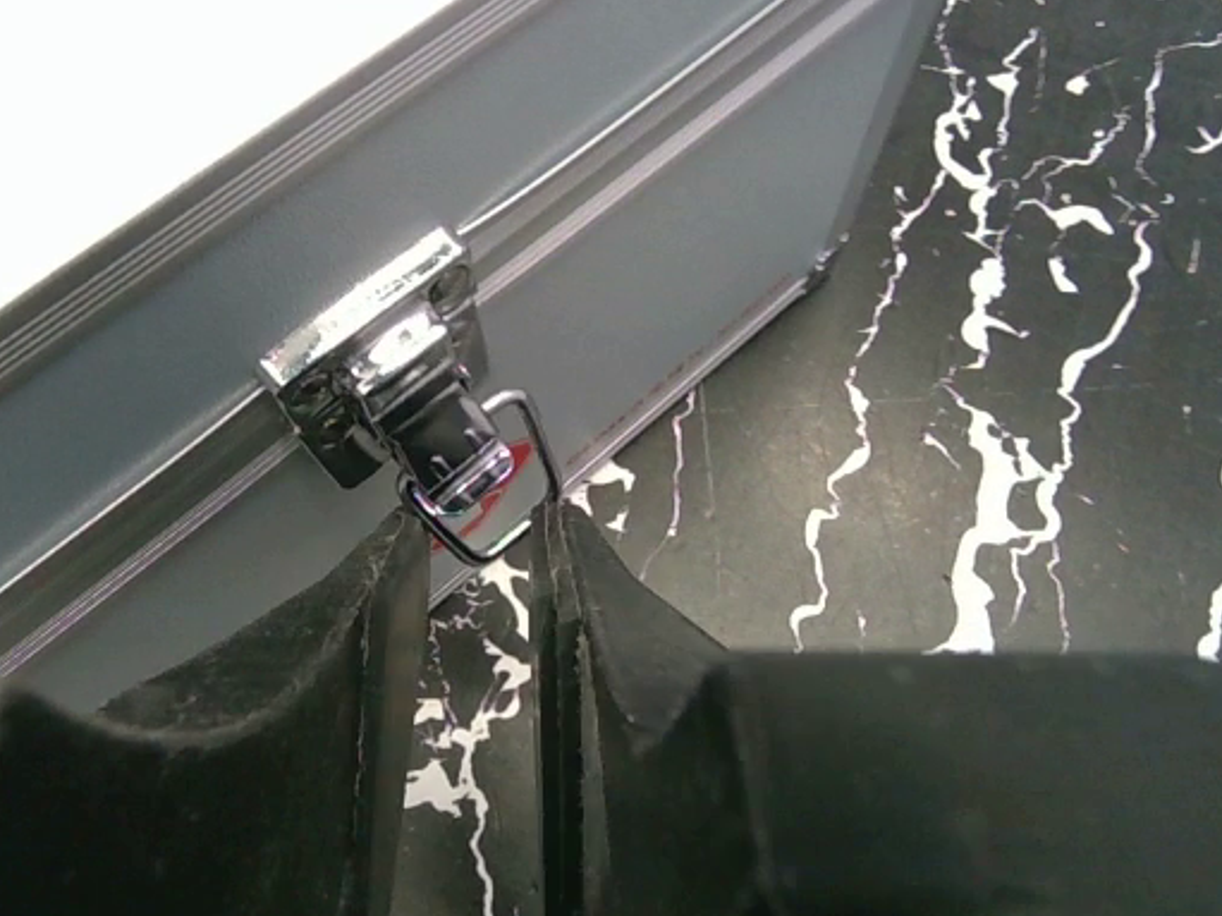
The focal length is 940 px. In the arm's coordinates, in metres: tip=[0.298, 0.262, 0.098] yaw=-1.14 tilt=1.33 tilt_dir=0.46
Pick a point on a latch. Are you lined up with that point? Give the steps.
Latch: pixel (371, 381)
Where the gripper would land if lowered vertically: (479, 521)
Offset right in the picture ≈ -0.008 m
Offset up in the picture ≈ 0.004 m
Picture right, in the arm's axes = (cos(yaw), sin(yaw)) = (cos(-1.14), sin(-1.14)) = (0.418, -0.909)
Picture up, in the arm's axes = (-sin(yaw), cos(yaw)) = (0.909, 0.418)
Move = offset right × picture right + offset up × picture up = -0.008 × (0.418, -0.909) + 0.004 × (0.909, 0.418) = (0.000, 0.009) m
Target = tip + move = (0.298, 0.262) + (0.000, 0.009) = (0.298, 0.271) m
Length of the move = √(0.000² + 0.009²) = 0.009 m
Lined up (within 0.02 m)? 0.009 < 0.02, so yes
